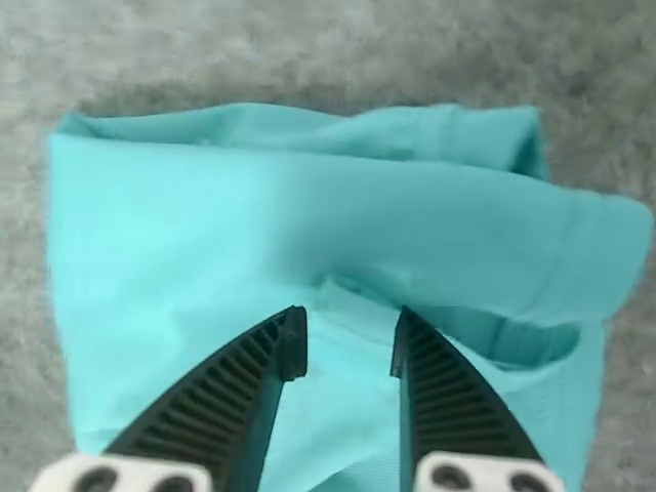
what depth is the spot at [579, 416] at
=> About 0.145 m.
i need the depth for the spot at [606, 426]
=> About 0.168 m.
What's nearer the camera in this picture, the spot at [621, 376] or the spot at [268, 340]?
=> The spot at [268, 340].
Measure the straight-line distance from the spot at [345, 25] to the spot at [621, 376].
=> About 0.151 m.
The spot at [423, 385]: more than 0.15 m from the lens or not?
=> No.
